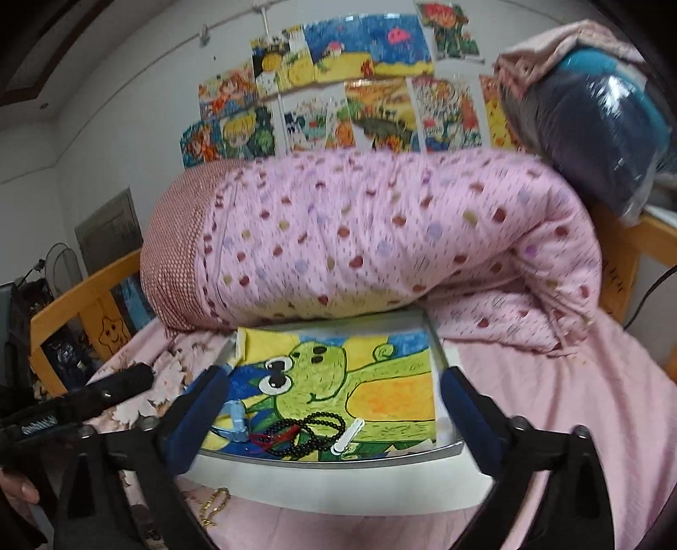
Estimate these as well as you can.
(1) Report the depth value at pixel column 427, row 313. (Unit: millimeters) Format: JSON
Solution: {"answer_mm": 396}
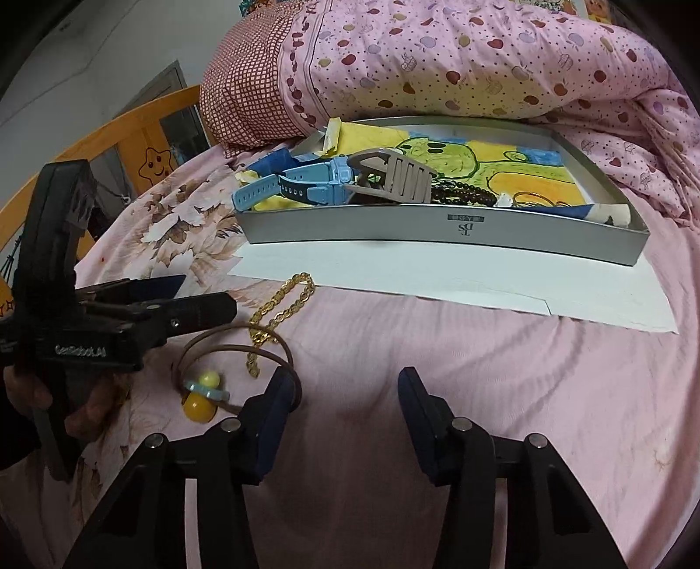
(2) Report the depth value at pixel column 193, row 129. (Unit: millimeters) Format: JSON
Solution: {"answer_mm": 1077}
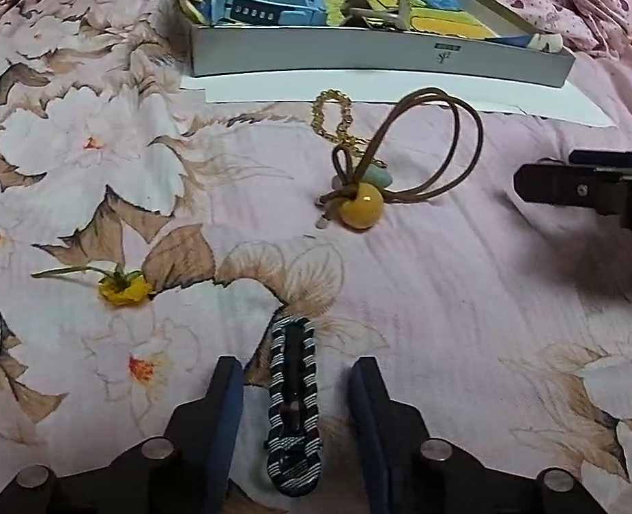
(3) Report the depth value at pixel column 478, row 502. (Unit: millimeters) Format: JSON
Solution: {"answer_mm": 61}
